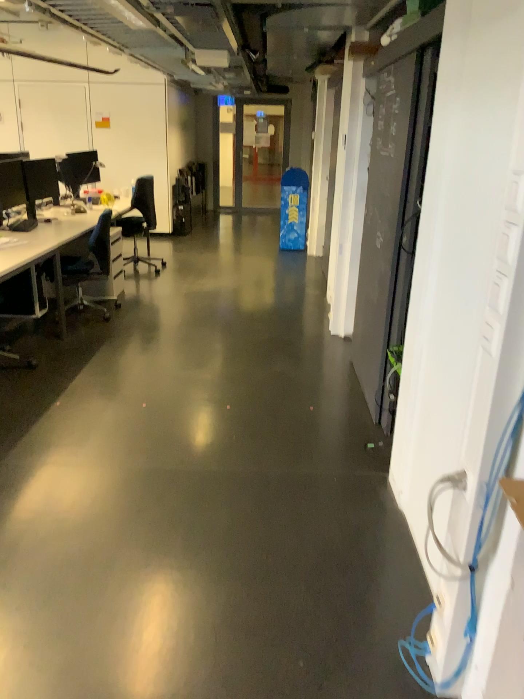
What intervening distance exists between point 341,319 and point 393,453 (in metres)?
2.16

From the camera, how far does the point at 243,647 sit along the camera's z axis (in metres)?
1.83

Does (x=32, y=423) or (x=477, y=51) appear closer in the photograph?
(x=477, y=51)

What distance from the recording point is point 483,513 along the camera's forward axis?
1.44 m

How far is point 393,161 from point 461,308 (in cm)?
133

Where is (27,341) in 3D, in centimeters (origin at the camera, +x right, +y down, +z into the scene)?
(-177, 0, 441)

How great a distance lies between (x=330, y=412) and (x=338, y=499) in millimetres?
898

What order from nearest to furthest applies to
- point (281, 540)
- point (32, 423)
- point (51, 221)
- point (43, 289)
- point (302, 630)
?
point (302, 630)
point (281, 540)
point (32, 423)
point (43, 289)
point (51, 221)

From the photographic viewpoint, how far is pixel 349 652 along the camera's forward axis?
71.8 inches

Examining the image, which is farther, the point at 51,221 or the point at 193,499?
the point at 51,221

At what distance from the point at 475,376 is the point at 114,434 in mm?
2091

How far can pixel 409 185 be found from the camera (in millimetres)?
2689

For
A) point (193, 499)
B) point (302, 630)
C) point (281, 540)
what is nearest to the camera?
point (302, 630)

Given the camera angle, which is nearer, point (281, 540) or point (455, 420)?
point (455, 420)

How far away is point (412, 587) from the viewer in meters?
2.11

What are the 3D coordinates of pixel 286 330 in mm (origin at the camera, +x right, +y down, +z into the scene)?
(213, -95, 4824)

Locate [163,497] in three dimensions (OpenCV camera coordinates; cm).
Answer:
(-43, 69, 258)

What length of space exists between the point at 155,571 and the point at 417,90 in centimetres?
223

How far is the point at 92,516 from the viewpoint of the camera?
2.44 m

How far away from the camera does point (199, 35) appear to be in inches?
171

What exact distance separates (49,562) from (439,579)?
1401 millimetres

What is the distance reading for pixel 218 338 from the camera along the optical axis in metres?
4.59

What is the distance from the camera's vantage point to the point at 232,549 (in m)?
2.28
